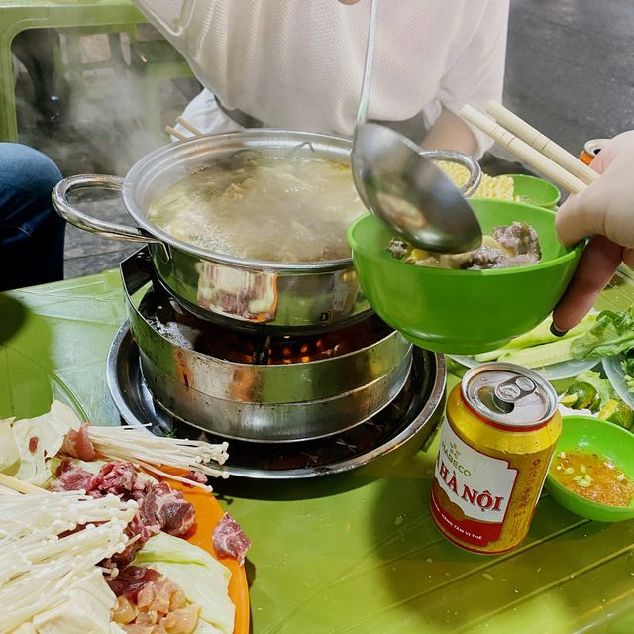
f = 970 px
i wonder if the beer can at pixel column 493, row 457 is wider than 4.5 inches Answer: no
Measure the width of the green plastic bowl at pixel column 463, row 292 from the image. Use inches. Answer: 4.7
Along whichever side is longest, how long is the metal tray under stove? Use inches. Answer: 9.4
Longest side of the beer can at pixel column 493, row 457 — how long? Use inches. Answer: 4.7
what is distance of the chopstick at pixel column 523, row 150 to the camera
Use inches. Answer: 24.1
